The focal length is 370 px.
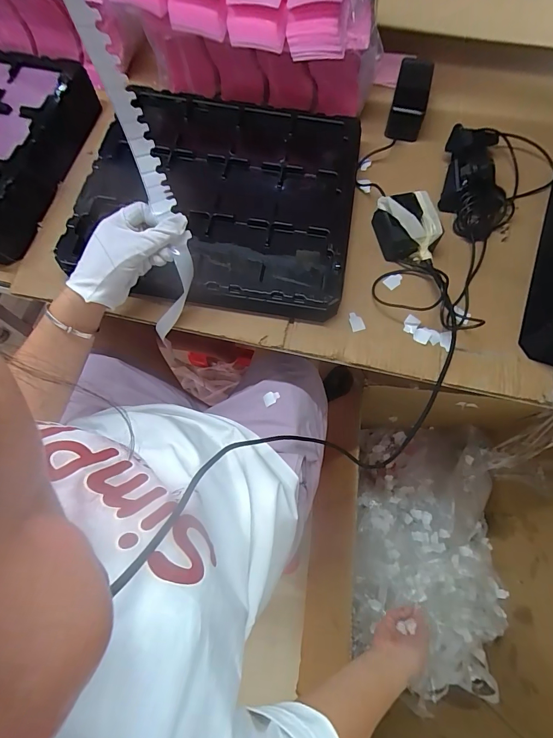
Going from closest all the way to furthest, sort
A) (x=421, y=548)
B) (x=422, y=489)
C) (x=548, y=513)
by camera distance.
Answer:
(x=548, y=513) → (x=421, y=548) → (x=422, y=489)

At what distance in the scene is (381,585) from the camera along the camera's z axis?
80.2 centimetres

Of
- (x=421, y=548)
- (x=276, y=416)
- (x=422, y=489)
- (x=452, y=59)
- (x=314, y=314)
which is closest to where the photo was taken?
(x=314, y=314)

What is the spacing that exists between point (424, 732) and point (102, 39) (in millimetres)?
1088

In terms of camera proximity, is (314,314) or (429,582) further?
(429,582)

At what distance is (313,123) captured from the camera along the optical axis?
538 mm

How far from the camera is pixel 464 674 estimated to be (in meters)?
0.807

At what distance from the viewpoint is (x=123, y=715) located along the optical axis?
0.169 metres

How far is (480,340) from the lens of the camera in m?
0.475

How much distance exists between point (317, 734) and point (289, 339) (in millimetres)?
373

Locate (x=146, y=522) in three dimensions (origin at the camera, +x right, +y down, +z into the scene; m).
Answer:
(-0.095, 0.112, 0.267)

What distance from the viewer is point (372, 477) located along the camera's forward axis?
3.106 ft

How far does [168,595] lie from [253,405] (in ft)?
1.099

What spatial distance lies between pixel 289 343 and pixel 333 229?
165 millimetres

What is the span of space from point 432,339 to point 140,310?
0.386 metres

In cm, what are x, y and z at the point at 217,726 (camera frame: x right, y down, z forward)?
(-3.3, 20.0, 20.5)

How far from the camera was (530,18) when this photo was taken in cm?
73.2

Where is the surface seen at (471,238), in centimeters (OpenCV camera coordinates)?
(27.7, -18.5, 52.2)

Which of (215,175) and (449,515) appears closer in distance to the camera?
(215,175)

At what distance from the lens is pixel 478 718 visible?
714 mm

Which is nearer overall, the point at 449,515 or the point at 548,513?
the point at 548,513

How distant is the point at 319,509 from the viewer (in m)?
0.781

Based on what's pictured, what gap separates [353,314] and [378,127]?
1.110 ft
